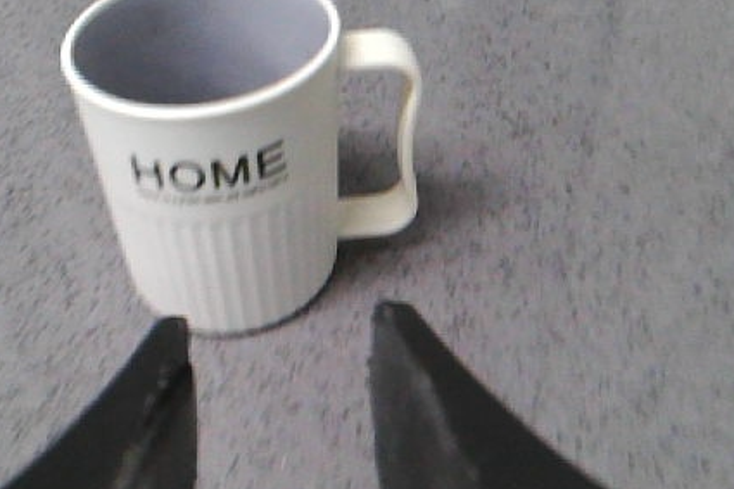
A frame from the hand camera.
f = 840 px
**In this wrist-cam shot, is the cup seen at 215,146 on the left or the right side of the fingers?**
left

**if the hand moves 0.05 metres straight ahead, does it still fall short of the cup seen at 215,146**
Yes

